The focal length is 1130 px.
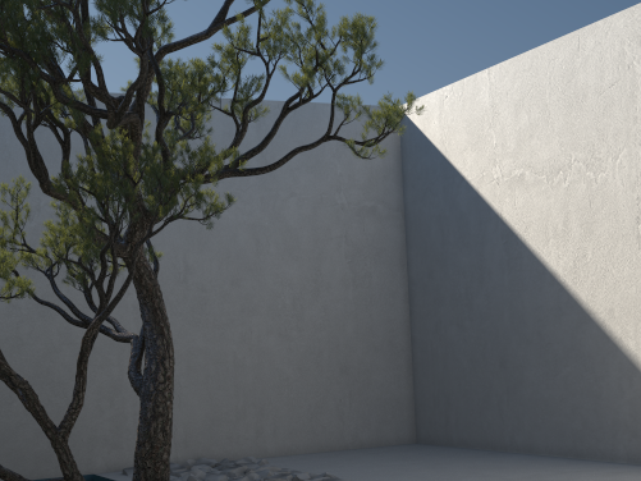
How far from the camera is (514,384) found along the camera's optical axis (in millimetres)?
7991

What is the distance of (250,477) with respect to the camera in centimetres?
705

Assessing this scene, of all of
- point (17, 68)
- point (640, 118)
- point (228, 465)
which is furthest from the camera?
point (228, 465)

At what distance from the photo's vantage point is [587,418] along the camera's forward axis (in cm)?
729

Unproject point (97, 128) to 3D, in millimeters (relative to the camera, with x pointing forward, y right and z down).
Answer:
(4835, -943, -471)

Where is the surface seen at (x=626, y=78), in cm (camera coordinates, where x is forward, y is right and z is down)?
(704, 184, -97)

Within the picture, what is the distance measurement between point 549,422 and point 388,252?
2.20 meters

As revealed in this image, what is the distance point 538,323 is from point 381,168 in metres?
2.15

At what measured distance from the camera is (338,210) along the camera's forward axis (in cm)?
907

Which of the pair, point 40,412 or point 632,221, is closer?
point 40,412

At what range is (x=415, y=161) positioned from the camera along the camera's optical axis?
30.2 feet

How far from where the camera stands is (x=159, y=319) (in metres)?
5.28

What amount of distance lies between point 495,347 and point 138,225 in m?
3.76

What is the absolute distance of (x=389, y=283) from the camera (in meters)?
9.21

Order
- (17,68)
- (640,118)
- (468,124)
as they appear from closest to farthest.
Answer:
(17,68) < (640,118) < (468,124)

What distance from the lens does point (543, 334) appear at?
7714mm

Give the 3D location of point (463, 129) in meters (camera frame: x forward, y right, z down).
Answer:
(8.58, 1.06, -0.81)

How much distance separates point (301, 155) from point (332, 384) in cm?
181

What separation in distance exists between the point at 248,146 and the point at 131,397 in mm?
2129

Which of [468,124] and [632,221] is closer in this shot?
[632,221]

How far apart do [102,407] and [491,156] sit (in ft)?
10.9

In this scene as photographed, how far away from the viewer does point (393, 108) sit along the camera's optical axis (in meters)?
4.75
